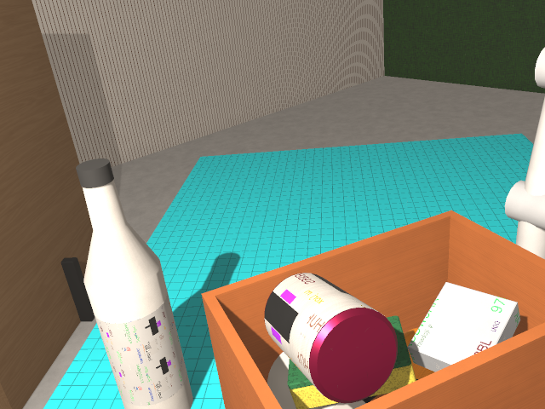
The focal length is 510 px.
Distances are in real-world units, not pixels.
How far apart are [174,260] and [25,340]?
2.761 feet

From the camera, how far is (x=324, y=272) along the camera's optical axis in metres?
0.531

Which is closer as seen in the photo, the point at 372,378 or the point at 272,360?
the point at 372,378

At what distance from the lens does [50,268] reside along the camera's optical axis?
1.613 metres

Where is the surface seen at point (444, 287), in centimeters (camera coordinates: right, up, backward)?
(16.6, -8.0, -49.6)

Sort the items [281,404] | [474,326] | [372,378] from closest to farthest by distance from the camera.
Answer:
[372,378]
[474,326]
[281,404]

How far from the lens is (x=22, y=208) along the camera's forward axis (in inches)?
58.63

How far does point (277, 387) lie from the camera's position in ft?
1.712

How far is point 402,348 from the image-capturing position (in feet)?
1.448

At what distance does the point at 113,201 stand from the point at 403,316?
0.354 metres

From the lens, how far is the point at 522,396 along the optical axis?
1.348 feet

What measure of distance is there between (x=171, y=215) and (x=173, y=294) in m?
0.291

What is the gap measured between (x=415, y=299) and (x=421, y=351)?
0.152 meters

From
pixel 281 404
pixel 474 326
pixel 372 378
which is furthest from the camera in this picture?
pixel 281 404

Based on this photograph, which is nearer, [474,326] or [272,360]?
[474,326]

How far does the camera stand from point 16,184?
1468 millimetres

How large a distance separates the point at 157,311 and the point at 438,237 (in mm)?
318

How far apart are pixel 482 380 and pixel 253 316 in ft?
0.726

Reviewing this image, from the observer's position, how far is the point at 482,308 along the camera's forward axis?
463 mm

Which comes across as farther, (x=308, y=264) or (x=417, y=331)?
(x=308, y=264)

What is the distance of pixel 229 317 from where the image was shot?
0.503 metres

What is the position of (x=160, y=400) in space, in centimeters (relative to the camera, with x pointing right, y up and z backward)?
(-11.9, -20.9, -54.6)

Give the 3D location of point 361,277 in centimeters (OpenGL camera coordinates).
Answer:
(9.6, -7.9, -55.5)
